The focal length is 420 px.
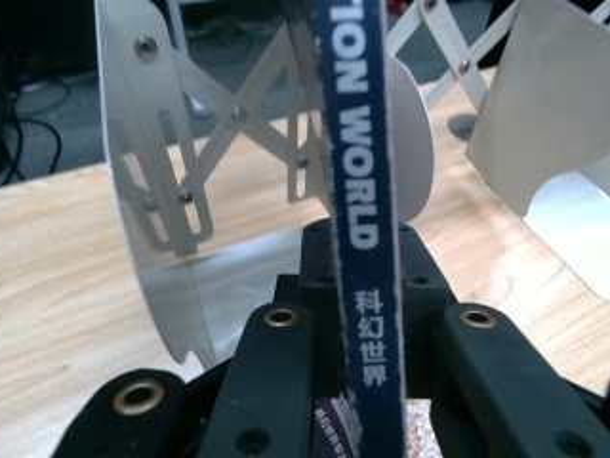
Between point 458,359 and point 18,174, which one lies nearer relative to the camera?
point 458,359

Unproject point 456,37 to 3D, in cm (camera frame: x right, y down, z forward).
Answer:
(9.2, -11.7, 24.8)

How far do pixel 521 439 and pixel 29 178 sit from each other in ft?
4.90

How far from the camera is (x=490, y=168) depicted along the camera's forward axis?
1.021ft

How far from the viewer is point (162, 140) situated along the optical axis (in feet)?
0.70

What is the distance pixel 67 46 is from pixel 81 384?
1617 millimetres

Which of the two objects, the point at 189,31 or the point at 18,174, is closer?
the point at 18,174

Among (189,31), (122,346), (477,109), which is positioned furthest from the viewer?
(189,31)

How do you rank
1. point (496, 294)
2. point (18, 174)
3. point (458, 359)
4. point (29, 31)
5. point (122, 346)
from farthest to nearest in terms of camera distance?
point (29, 31) → point (18, 174) → point (496, 294) → point (122, 346) → point (458, 359)

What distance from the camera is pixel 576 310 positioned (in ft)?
0.88

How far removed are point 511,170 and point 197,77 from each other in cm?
22.1

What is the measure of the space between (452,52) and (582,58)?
0.07m

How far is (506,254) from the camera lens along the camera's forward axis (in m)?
0.30

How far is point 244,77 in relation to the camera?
1629 millimetres

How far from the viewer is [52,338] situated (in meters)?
0.25

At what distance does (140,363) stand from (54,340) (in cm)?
5.7

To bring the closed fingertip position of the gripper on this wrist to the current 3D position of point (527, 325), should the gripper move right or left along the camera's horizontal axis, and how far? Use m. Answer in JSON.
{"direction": "right", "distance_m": 0.130}

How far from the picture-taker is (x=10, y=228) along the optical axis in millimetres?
308

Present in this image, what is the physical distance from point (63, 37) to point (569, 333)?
1733 millimetres

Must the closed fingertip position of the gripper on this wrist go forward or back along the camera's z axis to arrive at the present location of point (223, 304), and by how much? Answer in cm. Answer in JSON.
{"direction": "forward", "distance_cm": 15.5}

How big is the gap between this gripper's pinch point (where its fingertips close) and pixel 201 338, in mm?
169

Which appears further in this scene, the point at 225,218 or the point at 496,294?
the point at 225,218

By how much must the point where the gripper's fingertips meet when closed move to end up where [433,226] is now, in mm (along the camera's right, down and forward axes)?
(86, -10, 201)

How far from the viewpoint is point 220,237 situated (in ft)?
0.99

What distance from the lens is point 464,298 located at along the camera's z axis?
0.894 ft

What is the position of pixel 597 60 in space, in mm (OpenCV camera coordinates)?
(152, -88, 210)

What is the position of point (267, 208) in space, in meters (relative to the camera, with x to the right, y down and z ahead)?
(-0.029, -0.016, 0.323)
